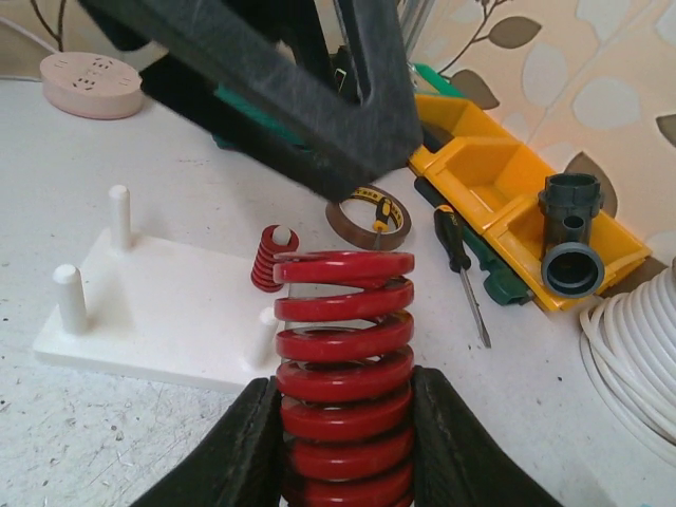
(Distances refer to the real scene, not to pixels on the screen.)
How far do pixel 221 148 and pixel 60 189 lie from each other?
17.5cm

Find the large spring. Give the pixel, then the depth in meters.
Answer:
(343,317), 0.083 meters

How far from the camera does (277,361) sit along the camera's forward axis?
305 millimetres

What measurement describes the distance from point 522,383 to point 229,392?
0.27m

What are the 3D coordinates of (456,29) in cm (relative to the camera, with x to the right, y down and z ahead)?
(20.3, -37.1, 67.7)

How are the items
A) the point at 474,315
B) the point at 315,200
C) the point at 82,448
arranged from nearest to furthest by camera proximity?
the point at 82,448 → the point at 474,315 → the point at 315,200

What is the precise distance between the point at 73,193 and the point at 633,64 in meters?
0.63

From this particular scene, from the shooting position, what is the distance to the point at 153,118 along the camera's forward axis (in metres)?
0.47

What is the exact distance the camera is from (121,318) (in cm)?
28.3

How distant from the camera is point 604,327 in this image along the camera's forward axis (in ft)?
1.41

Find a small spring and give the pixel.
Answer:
(269,262)

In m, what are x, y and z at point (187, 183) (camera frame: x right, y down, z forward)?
(-0.150, -0.070, 0.417)

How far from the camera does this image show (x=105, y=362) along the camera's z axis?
0.26 m

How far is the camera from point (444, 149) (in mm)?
546

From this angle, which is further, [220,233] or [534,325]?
[534,325]

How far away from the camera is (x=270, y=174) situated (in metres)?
0.48

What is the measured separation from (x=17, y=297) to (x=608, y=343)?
52.3 cm

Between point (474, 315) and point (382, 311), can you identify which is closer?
point (382, 311)

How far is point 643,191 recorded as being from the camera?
0.51 meters
